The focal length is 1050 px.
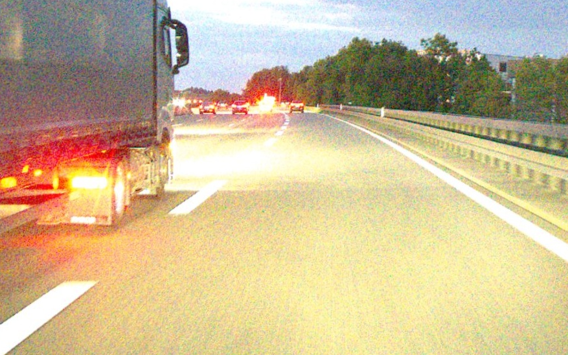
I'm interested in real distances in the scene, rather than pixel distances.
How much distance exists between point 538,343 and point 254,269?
3516 mm

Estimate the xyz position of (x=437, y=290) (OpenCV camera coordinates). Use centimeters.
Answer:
(123, 86, 839)

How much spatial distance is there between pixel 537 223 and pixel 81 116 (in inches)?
221

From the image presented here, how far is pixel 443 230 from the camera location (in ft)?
39.7

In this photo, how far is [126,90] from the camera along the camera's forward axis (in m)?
13.3

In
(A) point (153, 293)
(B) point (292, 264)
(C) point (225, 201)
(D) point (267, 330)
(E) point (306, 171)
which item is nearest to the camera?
(D) point (267, 330)

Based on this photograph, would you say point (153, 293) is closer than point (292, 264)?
Yes

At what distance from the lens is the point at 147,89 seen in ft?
49.4

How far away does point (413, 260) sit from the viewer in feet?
32.7

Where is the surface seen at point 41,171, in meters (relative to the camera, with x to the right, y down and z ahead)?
(-2.56, -0.07, 11.34)

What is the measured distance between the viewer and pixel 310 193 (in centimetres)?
1727

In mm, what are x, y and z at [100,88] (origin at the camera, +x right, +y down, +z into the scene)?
(-2032, -944, 11732)

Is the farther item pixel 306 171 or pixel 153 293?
pixel 306 171

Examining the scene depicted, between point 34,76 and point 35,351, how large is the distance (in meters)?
3.24

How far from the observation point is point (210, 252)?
10.6 metres

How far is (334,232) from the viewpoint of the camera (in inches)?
478

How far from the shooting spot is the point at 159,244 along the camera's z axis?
11230 millimetres

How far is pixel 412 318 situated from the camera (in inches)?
292

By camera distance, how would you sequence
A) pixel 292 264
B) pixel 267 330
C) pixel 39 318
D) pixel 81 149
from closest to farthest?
pixel 267 330
pixel 39 318
pixel 292 264
pixel 81 149

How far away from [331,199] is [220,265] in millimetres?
6494

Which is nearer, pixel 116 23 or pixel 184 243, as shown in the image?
pixel 184 243

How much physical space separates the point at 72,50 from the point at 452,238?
14.5 feet

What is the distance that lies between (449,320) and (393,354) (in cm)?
110
